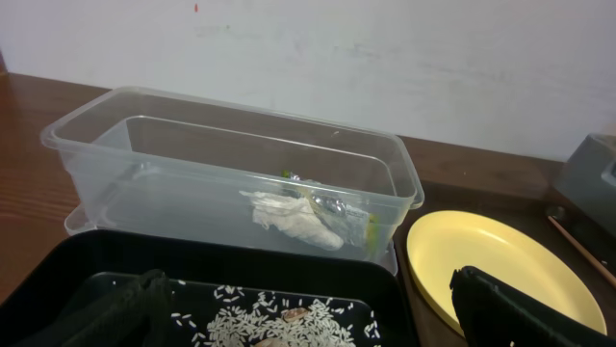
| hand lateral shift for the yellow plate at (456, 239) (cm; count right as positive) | 17 |
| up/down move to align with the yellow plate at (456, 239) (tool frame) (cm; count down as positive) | 16 |
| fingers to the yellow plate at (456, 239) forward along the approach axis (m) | 0.23 |
